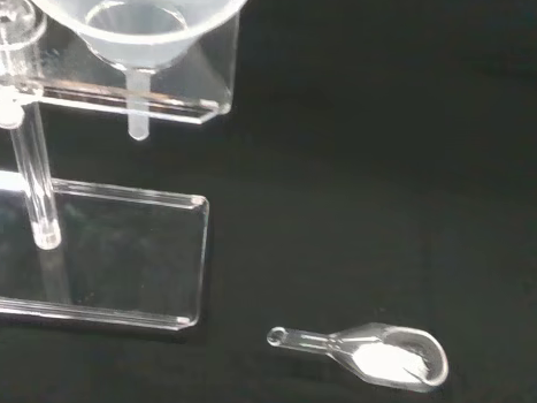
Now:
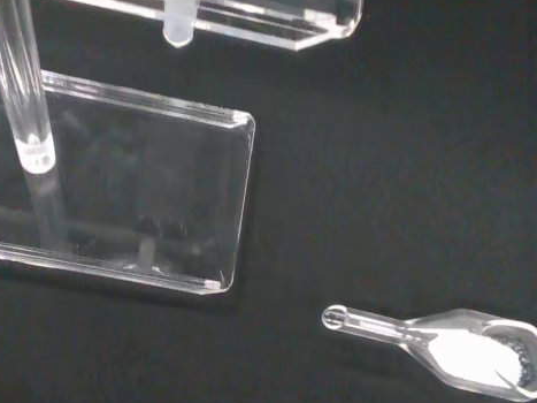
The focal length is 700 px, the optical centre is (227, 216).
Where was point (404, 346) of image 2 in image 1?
[330, 354]
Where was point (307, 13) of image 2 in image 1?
[201, 101]
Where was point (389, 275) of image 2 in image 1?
[318, 306]
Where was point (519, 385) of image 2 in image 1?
[424, 378]
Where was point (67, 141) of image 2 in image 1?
[68, 225]
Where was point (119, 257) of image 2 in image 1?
[111, 305]
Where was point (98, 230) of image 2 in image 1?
[94, 287]
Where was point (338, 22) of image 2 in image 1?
[219, 105]
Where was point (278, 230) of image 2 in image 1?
[232, 279]
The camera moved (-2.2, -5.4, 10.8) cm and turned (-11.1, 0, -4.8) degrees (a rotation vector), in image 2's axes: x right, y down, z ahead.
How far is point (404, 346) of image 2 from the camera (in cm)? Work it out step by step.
Same point in image 1: (330, 354)
Lens distortion: small
With the camera's turn undone = (330, 354) rotated by (11.1, 0, 4.8) degrees = (322, 225)
Shift in y = 225 - 346 = -121 px
Pixels from centre = 225 - 216 = 9 px
Depth = (focal length * move down - pixels from centre * move ahead) / shift = (700 * (-5.4) - 9 * 10.8) / (-121) = (-3780 - 97.2) / (-121) = -3877.2 / (-121) = 32.0 cm
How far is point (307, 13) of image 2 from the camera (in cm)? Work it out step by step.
Same point in image 1: (201, 101)
Lens distortion: small
With the camera's turn undone = (201, 101) rotated by (11.1, 0, 4.8) degrees = (216, -46)
Shift in x = 216 - 307 = -91 px
Pixels from centre = 216 - 227 = -11 px
Depth = (focal length * move right - pixels from centre * move ahead) / shift = (700 * (-2.2) - (-11) * 10.8) / (-91) = (-1540 - (-118.8)) / (-91) = -1421.2 / (-91) = 15.6 cm
